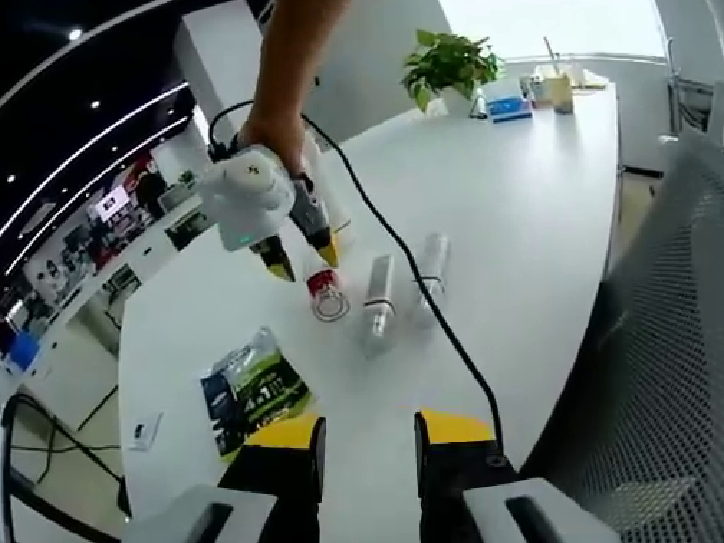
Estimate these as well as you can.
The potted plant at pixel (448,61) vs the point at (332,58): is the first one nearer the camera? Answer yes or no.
yes

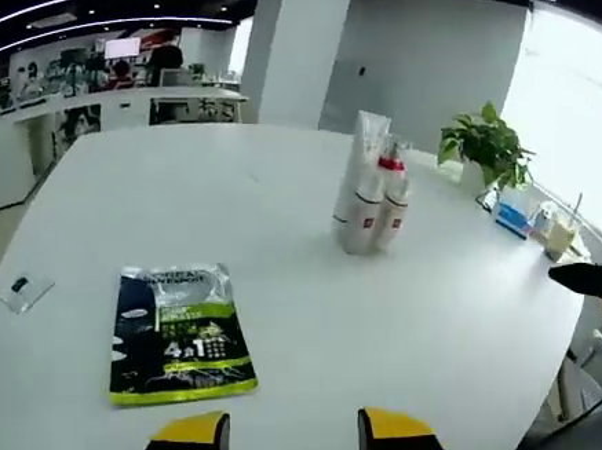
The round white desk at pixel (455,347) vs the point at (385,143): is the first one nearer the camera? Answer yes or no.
yes

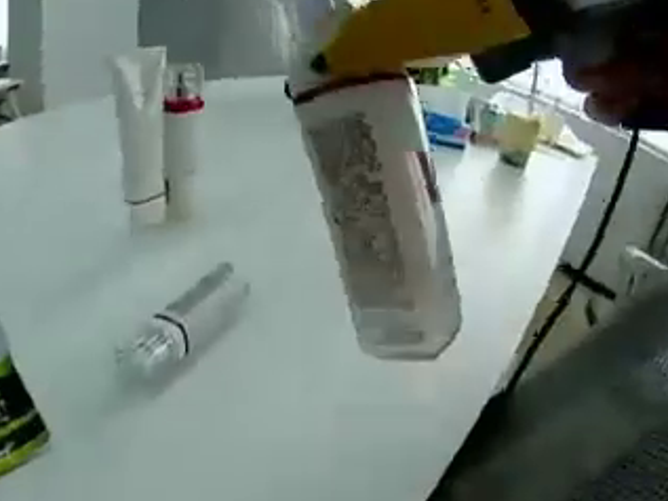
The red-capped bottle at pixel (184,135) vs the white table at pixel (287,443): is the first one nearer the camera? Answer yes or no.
no

